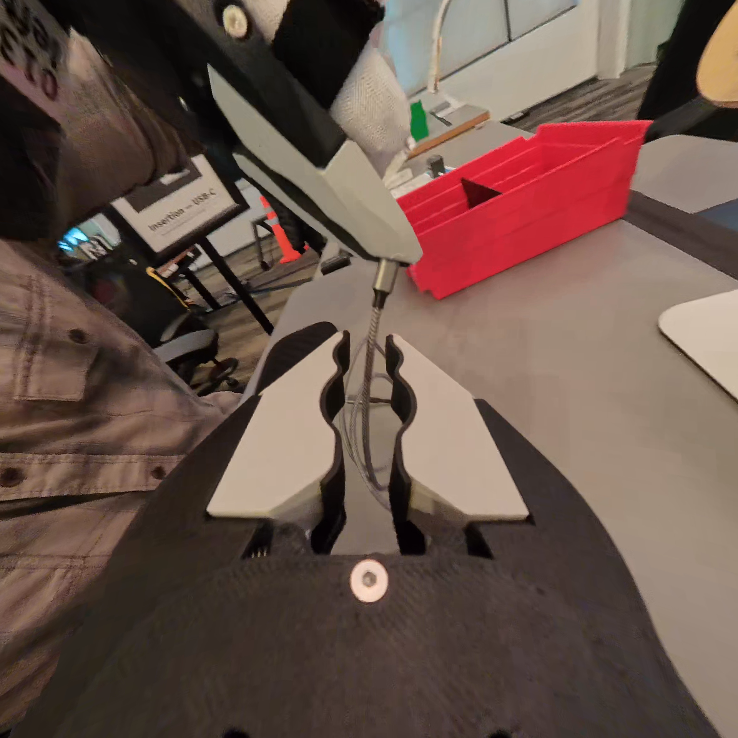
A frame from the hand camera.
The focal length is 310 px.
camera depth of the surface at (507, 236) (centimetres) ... 39.8
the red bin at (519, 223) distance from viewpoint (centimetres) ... 38.8
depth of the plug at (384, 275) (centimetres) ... 14.1
